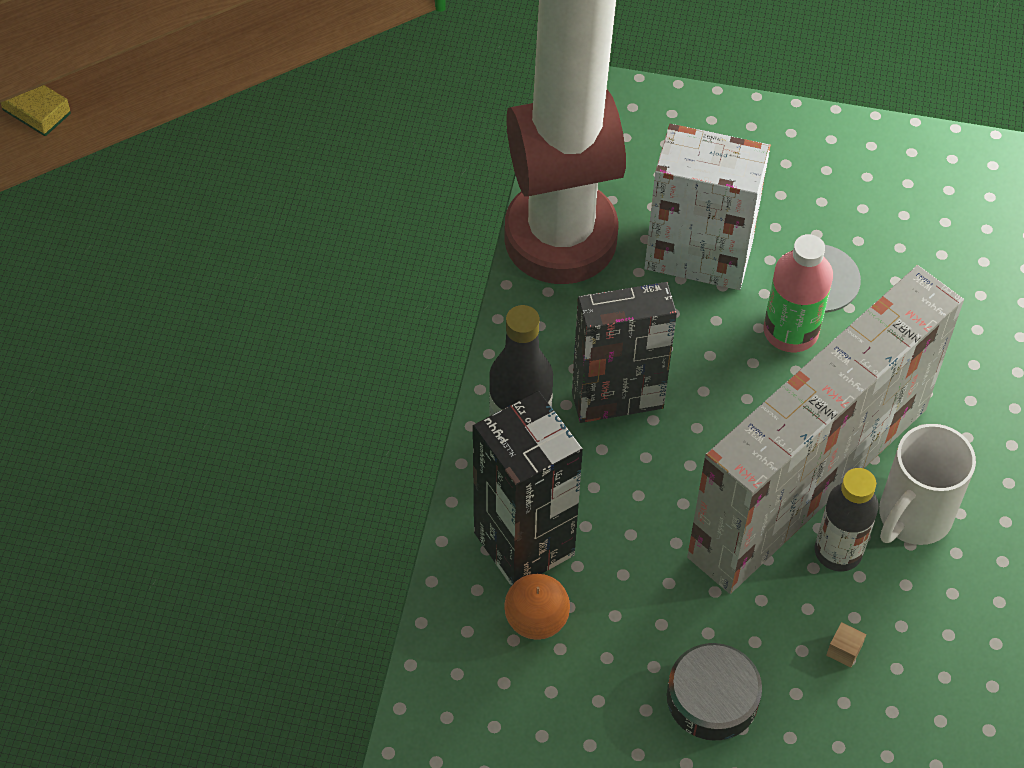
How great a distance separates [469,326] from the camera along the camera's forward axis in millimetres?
2957

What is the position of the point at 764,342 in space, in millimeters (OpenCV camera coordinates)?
(261, -43, 2078)

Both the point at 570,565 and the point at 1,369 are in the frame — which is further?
the point at 1,369

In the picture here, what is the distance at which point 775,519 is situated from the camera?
1.87 meters

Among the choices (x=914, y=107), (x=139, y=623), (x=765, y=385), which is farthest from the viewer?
(x=914, y=107)

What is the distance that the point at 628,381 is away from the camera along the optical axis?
197.5 centimetres

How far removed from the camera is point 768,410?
1.80 metres

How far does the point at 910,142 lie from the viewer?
2224 mm

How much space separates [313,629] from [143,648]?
22.6cm

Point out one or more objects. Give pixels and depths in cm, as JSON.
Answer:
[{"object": "block", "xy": [846, 644], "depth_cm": 186.5}, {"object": "bottle", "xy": [847, 521], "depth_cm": 185.7}]

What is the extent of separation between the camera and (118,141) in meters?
3.14

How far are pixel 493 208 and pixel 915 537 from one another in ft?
4.20

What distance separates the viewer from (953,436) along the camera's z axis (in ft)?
6.24

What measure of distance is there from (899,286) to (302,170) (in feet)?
4.70

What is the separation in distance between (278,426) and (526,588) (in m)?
1.07

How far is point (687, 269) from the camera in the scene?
2107 millimetres

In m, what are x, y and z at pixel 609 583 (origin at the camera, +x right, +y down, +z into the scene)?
(0.093, 0.191, 1.926)

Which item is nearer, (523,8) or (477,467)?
(477,467)
